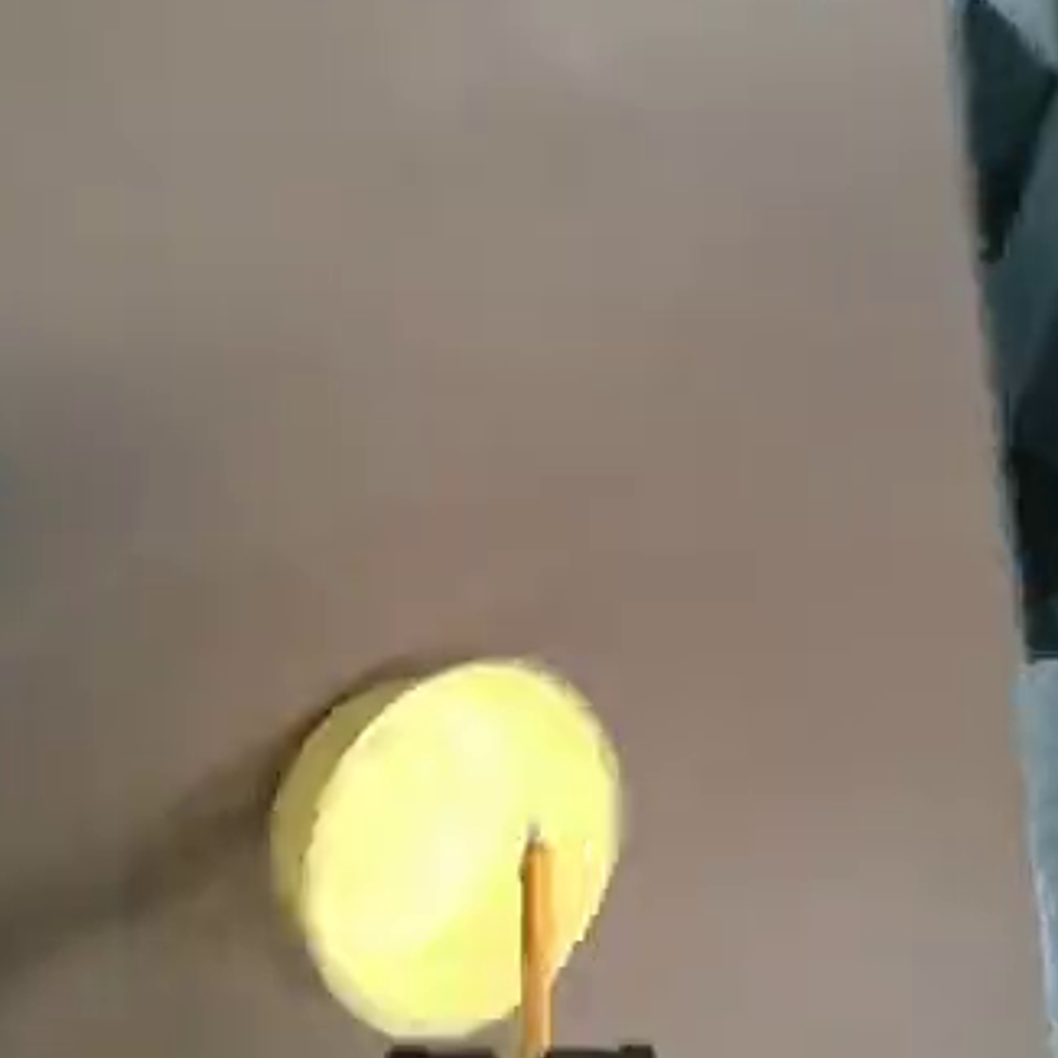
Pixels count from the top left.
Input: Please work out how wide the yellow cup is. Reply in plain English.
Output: Just about 11.6 centimeters.
